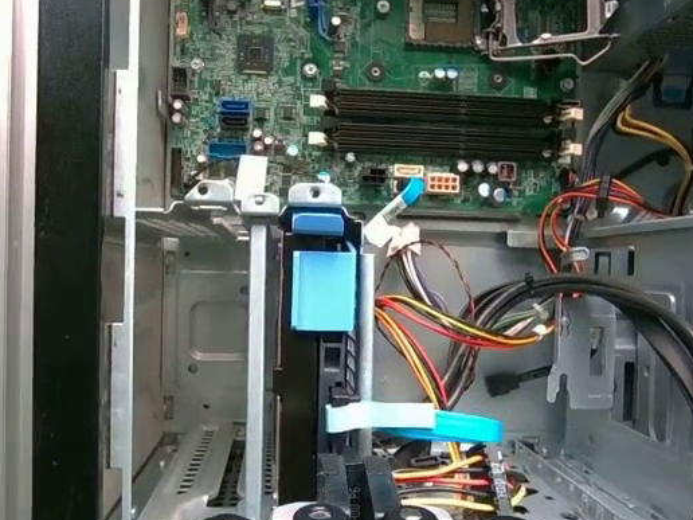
The camera sees point <473, 160> at a depth of 322 mm.
The camera sees point <533, 19> at a depth of 329 mm.
The distance from the camera to point <590, 155> is 324 mm.
The camera depth at point <540, 272> is 344 mm.
Of point <273, 380> and point <435, 93>, the more remote from the camera is point <435, 93>.
